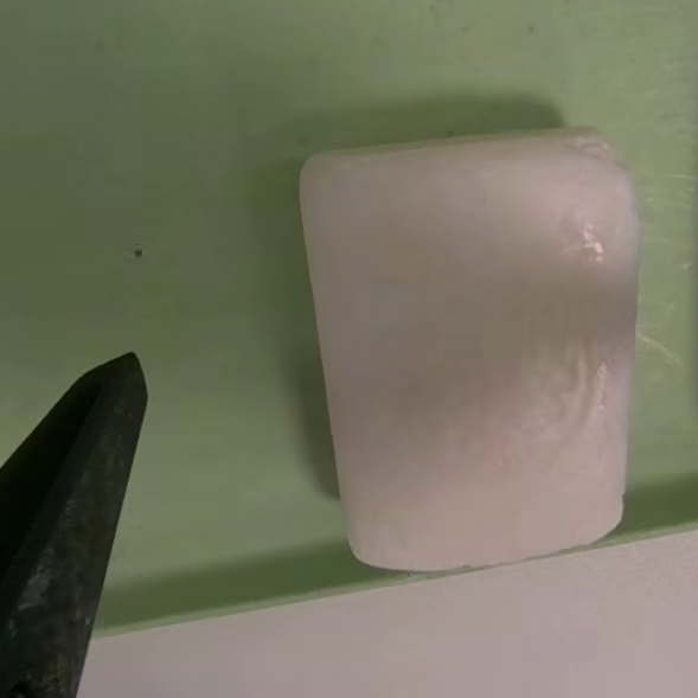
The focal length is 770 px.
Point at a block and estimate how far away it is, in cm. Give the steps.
Pixel: (476, 349)
Edges: (323, 369), (636, 332)
Apparent size = √((636 - 323)² + (369 - 332)²) = 315 px
True size ≈ 5.9 cm
Depth = focal length × true size / apparent size = 770 × 5.9 / 315 = 14.4 cm
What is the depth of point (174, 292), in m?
0.16
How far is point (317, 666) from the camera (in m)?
0.21
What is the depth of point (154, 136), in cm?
15.0
